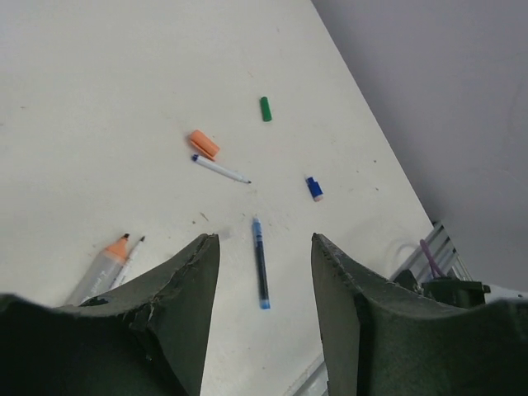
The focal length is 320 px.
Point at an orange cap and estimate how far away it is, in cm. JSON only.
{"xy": [204, 144], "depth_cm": 41.1}
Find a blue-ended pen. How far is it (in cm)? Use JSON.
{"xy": [257, 227], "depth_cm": 43.2}
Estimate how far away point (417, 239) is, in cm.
65.0
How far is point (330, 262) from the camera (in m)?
0.105
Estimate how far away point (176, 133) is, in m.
0.415
